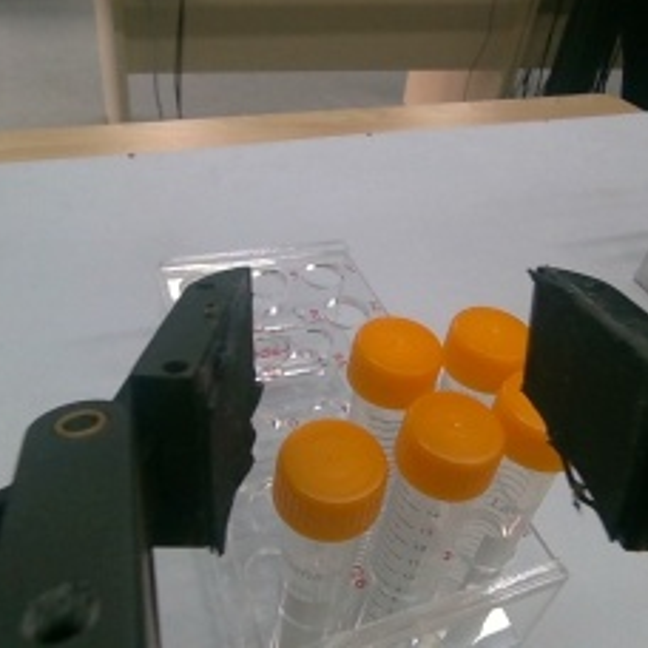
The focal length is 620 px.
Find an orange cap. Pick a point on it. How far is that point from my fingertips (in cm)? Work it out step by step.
Where the fingertips would meet: pixel (383, 318), depth ≈ 11.2 cm
Orange cap: pixel (331, 464), depth ≈ 11.3 cm
Ahead = object depth − fingertip depth = 11.3 − 11.2 = 0.1 cm
Right of the fingertips ≈ -0.9 cm
Down from the fingertips ≈ 2.7 cm
Total distance = √(ahead² + right² + down²) = √(0.1² + (-0.9)² + 2.7²) = 2.8 cm
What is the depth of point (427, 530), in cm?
13.1
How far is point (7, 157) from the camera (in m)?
0.472
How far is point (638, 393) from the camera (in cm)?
7.3
